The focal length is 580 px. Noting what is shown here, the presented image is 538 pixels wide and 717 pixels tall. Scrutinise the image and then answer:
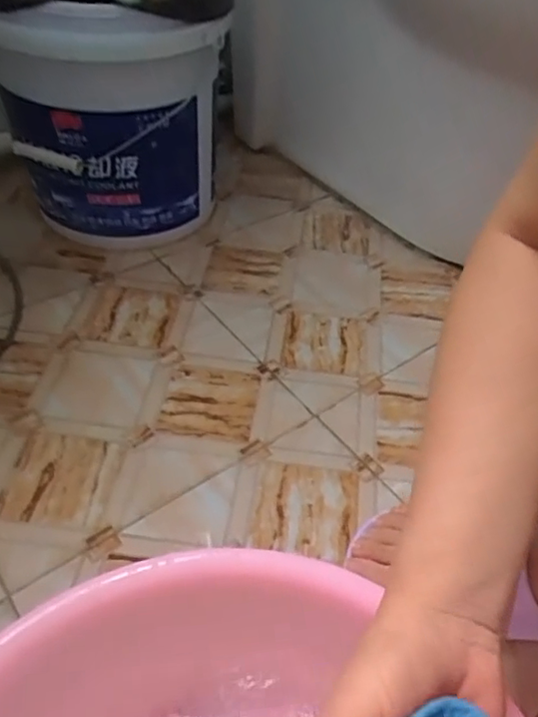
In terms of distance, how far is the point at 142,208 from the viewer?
0.679 meters

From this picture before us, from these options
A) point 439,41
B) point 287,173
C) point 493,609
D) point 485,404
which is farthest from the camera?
point 439,41

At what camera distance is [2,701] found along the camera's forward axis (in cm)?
30.2

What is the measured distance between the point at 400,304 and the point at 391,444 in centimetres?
21.1

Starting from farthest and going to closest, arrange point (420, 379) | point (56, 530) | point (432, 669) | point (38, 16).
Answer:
point (420, 379) > point (38, 16) > point (56, 530) > point (432, 669)

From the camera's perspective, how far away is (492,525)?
256 mm

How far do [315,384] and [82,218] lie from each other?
1.095 feet

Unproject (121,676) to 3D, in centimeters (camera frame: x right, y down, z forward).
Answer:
(-9.0, 19.4, 34.8)

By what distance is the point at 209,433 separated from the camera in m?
0.547

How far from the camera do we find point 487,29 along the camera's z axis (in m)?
1.005

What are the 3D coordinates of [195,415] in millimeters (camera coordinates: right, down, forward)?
(-70, 56, 560)

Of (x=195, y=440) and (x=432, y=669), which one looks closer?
(x=432, y=669)

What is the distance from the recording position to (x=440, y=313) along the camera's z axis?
0.688 meters

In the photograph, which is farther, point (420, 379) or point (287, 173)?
point (287, 173)

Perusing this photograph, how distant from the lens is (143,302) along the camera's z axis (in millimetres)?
666

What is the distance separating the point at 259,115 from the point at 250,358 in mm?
589

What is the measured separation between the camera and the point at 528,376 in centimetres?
28.2

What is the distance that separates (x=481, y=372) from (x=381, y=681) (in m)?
0.152

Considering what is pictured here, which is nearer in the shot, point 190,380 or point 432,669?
point 432,669

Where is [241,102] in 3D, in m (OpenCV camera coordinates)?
(-0.043, -0.407, 0.970)

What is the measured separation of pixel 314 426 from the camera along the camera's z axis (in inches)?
21.88

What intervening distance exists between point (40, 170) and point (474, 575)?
612mm

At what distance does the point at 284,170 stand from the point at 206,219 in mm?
168
